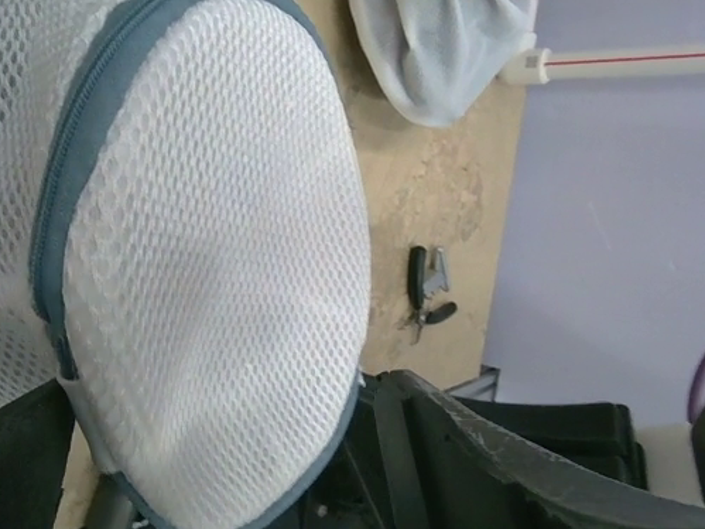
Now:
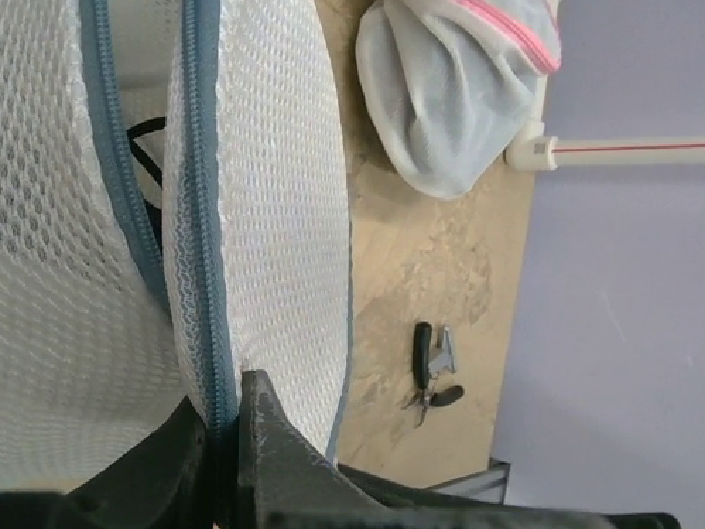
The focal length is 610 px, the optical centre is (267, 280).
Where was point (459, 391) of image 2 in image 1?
[452, 307]
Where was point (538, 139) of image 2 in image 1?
[530, 52]
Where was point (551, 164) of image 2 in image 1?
[543, 78]
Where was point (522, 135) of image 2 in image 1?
[514, 51]
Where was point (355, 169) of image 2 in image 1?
[348, 101]
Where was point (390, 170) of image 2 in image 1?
[383, 99]
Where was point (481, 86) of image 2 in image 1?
[475, 14]
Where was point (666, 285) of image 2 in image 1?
[653, 194]
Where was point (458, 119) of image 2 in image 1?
[452, 49]
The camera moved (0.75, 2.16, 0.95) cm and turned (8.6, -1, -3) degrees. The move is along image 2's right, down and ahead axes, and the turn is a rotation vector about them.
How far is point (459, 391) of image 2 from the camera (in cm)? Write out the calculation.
Same point in image 1: (452, 307)
Lens distortion: small
With the camera's turn undone = (452, 307) rotated by (-8.6, 1, 3) degrees = (463, 411)
Shift in y = 411 - 391 = 20 px
Pixels from centre = 411 - 280 = 131 px
Depth = (focal length · move down - pixels from centre · move ahead) / shift = (610 · 2.16 - 131 · 0.95) / 20 = (1317.6 - 124.45) / 20 = 1193.15 / 20 = 59.7 cm
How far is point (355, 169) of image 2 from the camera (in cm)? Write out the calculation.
Same point in image 1: (348, 101)
Lens distortion: small
With the camera's turn undone = (348, 101) rotated by (-8.6, 1, 3) degrees = (363, 201)
Shift in y = 201 - 169 = 32 px
Pixels from centre = 201 - 280 = -79 px
Depth = (focal length · move down - pixels from centre · move ahead) / shift = (610 · 2.16 - (-79) · 0.95) / 32 = (1317.6 - (-75.05)) / 32 = 1392.65 / 32 = 43.5 cm
